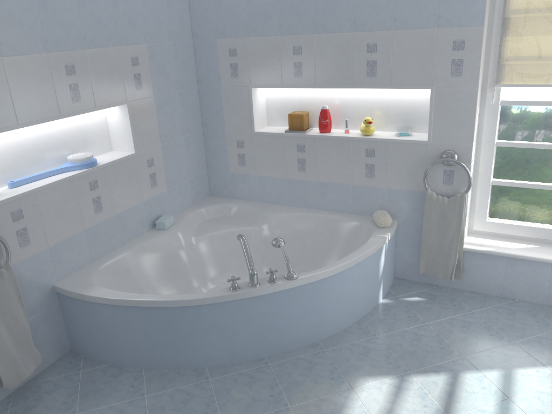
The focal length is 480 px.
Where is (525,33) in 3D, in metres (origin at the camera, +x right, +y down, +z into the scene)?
(1.41, -0.98, 2.70)

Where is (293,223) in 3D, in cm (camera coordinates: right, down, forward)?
(13, 12, 347)

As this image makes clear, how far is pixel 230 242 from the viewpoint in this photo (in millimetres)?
3487

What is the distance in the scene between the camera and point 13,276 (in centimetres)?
238

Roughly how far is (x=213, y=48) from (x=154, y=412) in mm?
2432

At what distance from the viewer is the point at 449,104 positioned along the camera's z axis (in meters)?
2.86

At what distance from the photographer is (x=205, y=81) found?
3591 mm

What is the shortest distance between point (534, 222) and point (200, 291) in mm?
2241

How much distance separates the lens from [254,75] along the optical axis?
339 cm

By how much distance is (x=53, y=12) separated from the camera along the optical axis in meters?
2.48

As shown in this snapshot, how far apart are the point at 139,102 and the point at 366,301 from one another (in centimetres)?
193

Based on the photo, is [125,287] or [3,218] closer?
[3,218]

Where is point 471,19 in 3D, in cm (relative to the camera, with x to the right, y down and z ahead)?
(109, -104, 265)

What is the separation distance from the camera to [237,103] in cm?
352

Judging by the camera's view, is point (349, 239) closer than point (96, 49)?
No

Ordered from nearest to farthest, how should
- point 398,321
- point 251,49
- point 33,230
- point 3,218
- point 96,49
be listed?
1. point 3,218
2. point 33,230
3. point 96,49
4. point 398,321
5. point 251,49

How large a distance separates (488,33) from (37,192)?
8.86 feet

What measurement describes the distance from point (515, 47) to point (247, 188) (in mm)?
2046

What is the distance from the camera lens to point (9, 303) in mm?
2382

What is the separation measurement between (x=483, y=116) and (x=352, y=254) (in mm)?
1204

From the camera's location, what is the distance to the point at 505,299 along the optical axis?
10.1 ft

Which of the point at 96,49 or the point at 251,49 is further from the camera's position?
the point at 251,49

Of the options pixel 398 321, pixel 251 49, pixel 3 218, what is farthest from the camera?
pixel 251 49
